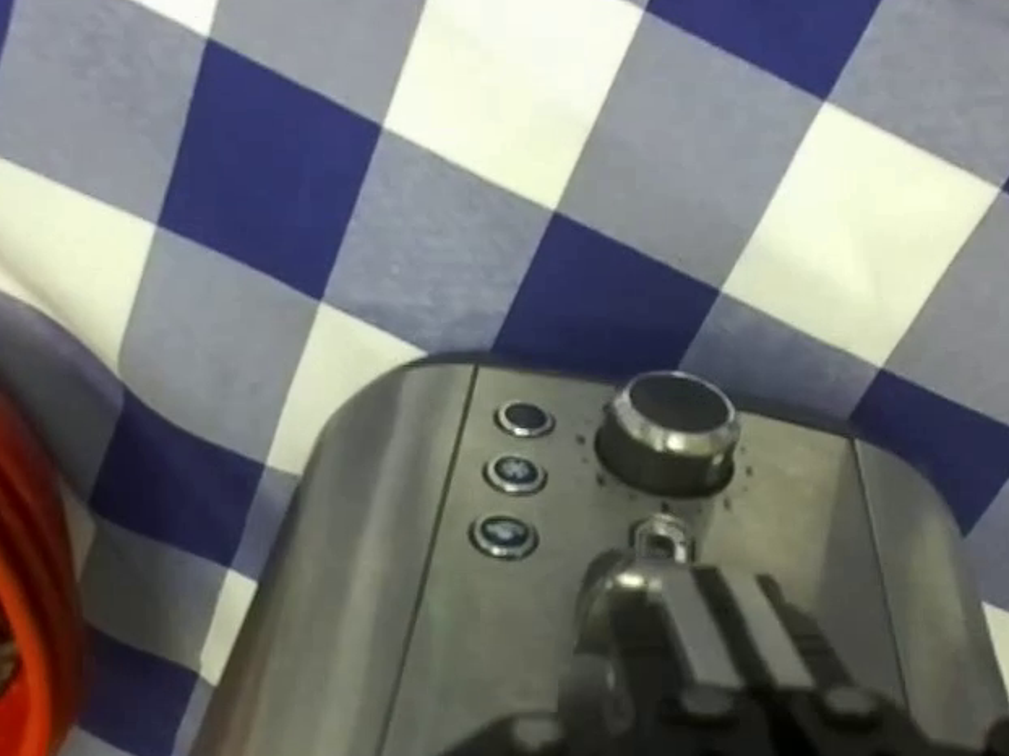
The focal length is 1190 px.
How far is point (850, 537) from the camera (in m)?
0.214
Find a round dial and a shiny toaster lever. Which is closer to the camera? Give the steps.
Round dial: pixel (670, 430), depth ≈ 21.1 cm
Shiny toaster lever: pixel (612, 584), depth ≈ 18.5 cm
Comparison: 18.5 < 21.1
Closer: shiny toaster lever
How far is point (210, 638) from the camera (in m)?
0.330
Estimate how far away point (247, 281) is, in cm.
26.8
